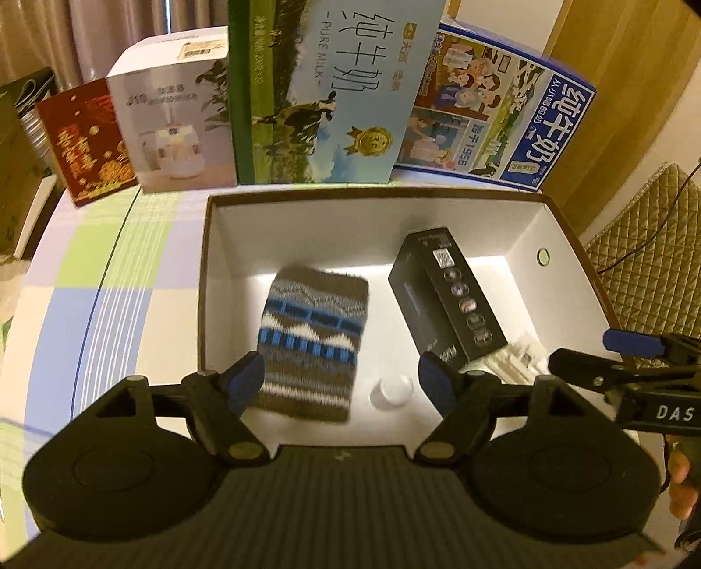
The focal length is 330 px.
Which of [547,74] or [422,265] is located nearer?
[422,265]

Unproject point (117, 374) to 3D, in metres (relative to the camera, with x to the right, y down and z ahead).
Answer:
(-0.215, 0.092, 0.249)

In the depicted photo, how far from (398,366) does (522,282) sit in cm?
19.3

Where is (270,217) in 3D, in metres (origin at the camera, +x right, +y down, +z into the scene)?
(-0.058, -0.049, 0.259)

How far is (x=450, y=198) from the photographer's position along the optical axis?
27.6 centimetres

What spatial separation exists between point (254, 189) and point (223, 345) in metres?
0.230

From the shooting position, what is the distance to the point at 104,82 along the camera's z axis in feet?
0.761

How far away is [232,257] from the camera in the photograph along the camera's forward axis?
0.294 m

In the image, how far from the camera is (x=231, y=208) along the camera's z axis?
0.793ft

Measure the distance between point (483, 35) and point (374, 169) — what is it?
0.231 m

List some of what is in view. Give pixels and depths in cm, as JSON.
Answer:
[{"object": "white humidifier box", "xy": [175, 127], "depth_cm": 29.6}, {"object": "small white bottle", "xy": [392, 392], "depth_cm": 23.8}, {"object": "checked cloth", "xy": [110, 280], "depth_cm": 29.7}, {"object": "open white-lined cardboard box", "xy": [210, 280], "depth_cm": 21.4}, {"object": "patterned knitted sock", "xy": [313, 342], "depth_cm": 27.8}, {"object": "red box", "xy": [86, 140], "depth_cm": 27.5}]

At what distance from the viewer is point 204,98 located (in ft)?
0.903

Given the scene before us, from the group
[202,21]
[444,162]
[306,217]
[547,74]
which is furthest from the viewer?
[202,21]

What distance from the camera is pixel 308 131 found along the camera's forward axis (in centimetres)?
33.8

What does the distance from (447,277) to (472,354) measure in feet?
0.222

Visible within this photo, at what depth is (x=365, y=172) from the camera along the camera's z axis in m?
0.406

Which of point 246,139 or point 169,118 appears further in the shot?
point 246,139

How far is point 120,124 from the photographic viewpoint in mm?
271
